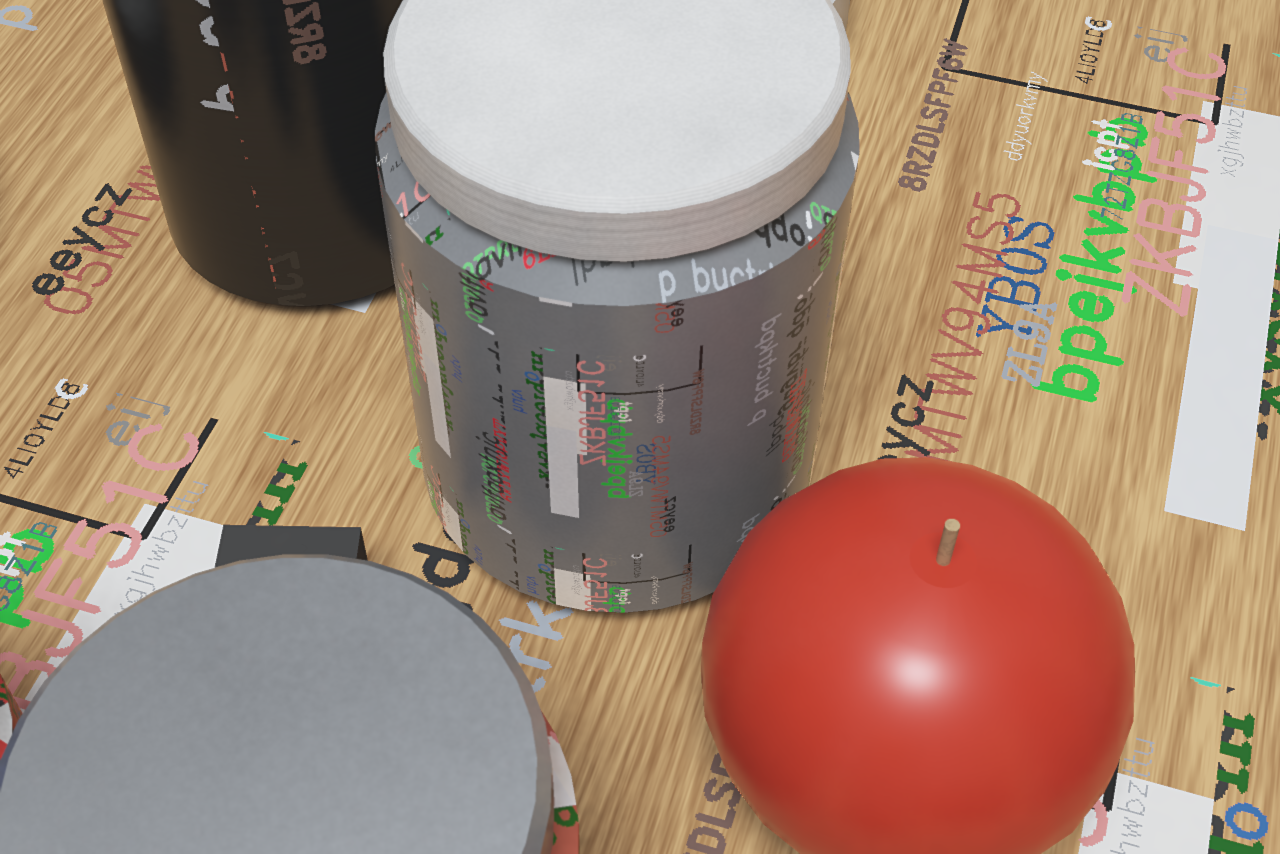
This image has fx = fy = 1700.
**Question:** If you measured straight from the jar at pixel (615, 276) to the spot at pixel (93, 671) with a ruler, what would you get, in centimetres?
**Answer:** 10.3

**Question:** The spot at pixel (1275, 723) to the spot at pixel (897, 283), how far, in centimetres?
**Answer:** 14.0

**Question:** Range to the jar at pixel (615, 276), in centimetres?
**Answer:** 28.4

**Question:** Which has the larger depth value, the spot at pixel (93, 671) or the spot at pixel (1224, 718)?
**Answer:** spot at pixel (1224, 718)

**Question:** How far away from the viewer does the spot at pixel (575, 632) sit, in centimetres?
**Answer:** 36.3

